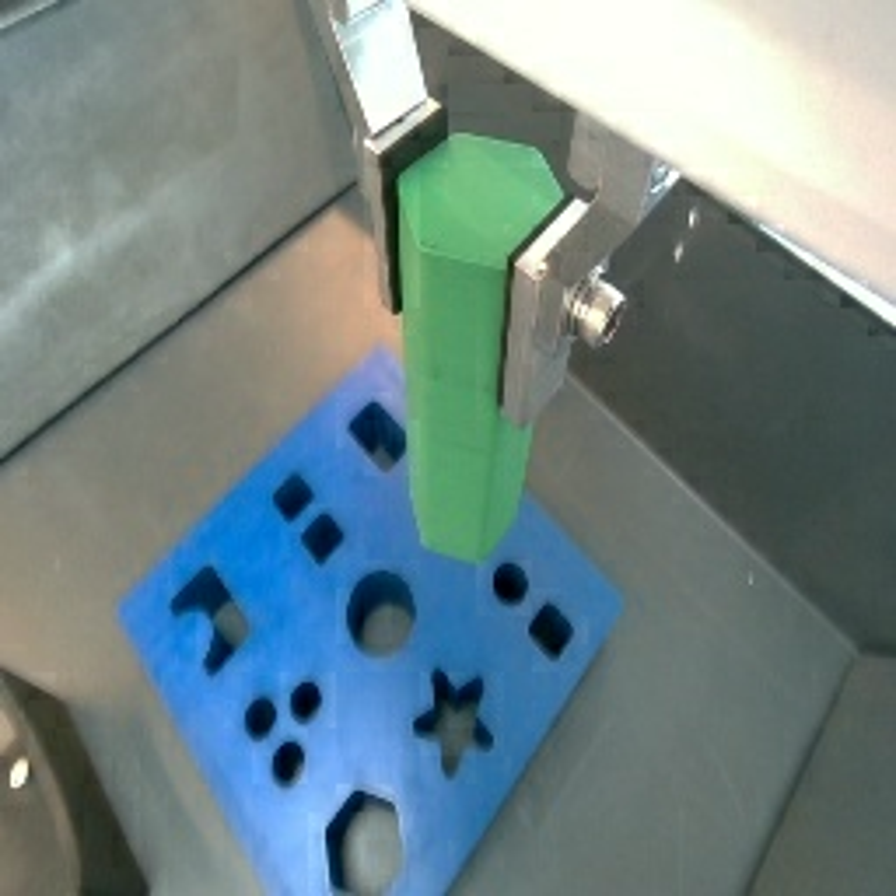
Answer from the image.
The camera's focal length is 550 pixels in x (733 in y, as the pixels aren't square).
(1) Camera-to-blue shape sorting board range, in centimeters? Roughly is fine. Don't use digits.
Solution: thirty-three centimetres
